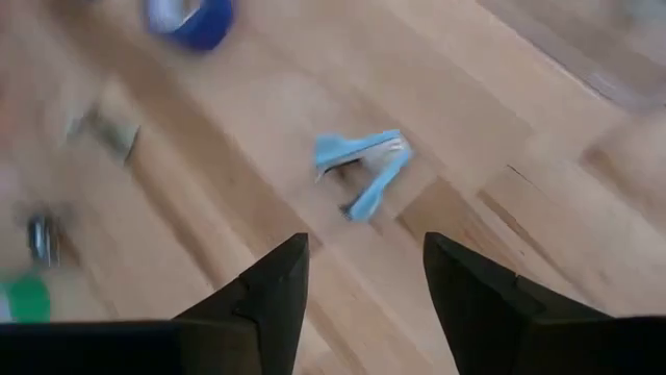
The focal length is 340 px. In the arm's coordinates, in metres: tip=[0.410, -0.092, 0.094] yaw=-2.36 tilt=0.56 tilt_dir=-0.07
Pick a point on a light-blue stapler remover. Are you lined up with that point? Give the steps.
Light-blue stapler remover: pixel (381, 184)
Going straight down, the gripper lands at: (419, 227)
Error right in the picture ~ -0.018 m
Error up in the picture ~ 0.025 m
Picture right, in the arm's axes = (cos(yaw), sin(yaw)) = (cos(-2.36), sin(-2.36)) = (-0.710, -0.704)
Picture up, in the arm's axes = (-sin(yaw), cos(yaw)) = (0.704, -0.710)
Move = error right * picture right + error up * picture up = -0.018 * (-0.710, -0.704) + 0.025 * (0.704, -0.710) = (0.030, -0.005) m
Target = tip + move = (0.410, -0.092) + (0.030, -0.005) = (0.440, -0.097) m
Length of the move = sqrt(0.030**2 + (-0.005)**2) = 0.030 m
Lined up (within 0.02 m)? 0.030 >= 0.02, so no
